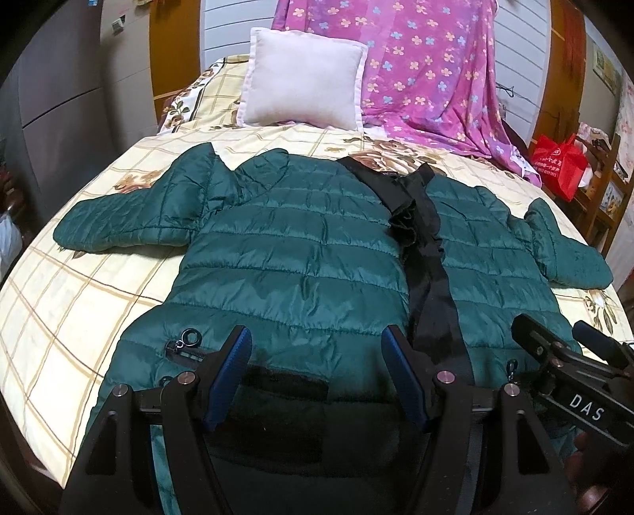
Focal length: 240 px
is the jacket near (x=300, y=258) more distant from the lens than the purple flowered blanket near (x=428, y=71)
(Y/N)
N
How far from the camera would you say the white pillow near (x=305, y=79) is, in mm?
601 mm
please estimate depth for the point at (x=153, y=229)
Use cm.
21.7 cm
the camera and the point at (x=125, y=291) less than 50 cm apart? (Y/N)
Y
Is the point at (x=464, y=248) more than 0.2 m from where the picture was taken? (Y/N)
Y
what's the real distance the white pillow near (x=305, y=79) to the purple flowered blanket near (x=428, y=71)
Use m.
0.522 m
